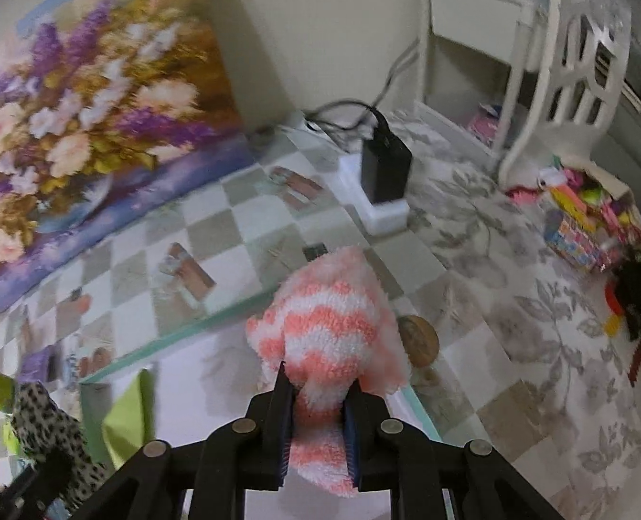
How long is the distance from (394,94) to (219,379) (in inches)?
21.85

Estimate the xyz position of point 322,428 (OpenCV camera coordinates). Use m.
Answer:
(0.001, 0.056, 0.086)

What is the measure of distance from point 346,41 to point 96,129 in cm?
41.0

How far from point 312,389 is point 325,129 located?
43.4 centimetres

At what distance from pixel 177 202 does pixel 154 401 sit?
27.8 cm

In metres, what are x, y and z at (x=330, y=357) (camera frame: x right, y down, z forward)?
(0.003, 0.030, 0.086)

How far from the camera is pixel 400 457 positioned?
0.190 ft

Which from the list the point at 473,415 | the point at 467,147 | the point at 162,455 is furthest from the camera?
the point at 467,147

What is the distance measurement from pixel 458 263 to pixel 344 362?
10.20 inches

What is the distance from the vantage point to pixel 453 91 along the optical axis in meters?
0.555

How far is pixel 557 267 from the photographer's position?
0.288m

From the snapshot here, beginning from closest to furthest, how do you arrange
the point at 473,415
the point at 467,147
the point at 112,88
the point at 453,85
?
1. the point at 473,415
2. the point at 112,88
3. the point at 467,147
4. the point at 453,85

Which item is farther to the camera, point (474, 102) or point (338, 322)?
point (474, 102)

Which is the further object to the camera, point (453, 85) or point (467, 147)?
point (453, 85)

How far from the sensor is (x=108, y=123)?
28.4 cm

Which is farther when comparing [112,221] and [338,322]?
[112,221]

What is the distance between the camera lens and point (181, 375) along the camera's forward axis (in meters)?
0.242

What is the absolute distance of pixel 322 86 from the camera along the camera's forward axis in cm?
45.6

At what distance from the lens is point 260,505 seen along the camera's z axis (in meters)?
0.174

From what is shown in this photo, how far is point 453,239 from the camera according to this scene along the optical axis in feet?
1.043

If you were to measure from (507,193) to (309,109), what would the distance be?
0.358 meters

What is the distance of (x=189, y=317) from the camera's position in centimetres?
27.9

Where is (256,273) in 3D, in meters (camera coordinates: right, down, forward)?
(-0.067, 0.014, 0.303)
